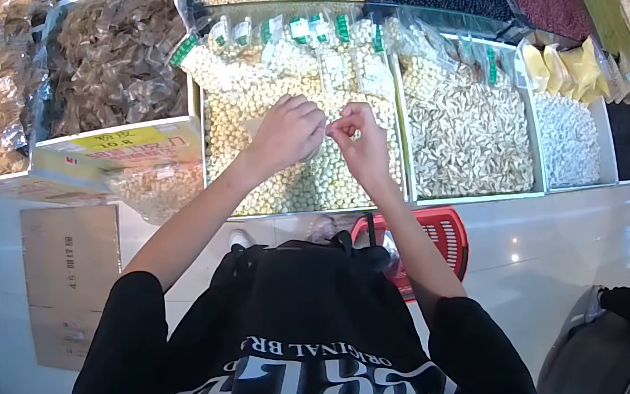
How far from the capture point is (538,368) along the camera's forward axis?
1.901m

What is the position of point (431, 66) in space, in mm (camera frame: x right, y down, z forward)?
(260, -278, 677)

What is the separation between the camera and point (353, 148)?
0.470 metres

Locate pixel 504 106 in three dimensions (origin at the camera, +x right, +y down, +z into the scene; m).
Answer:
(0.517, -0.238, 0.797)

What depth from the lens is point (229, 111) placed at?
0.671 metres

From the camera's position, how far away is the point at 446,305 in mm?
400

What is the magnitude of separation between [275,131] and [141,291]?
0.257 metres

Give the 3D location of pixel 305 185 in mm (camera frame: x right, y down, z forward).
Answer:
(-19, -22, 674)

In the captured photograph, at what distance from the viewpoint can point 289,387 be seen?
0.231 metres

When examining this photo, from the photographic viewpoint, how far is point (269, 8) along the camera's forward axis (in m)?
0.623

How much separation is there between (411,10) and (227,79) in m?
0.443

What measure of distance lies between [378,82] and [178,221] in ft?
1.559

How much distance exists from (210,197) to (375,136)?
23.2cm

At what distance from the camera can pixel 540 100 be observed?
33.42 inches

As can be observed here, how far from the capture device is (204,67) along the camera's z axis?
62.8cm

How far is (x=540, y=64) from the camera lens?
0.794 metres
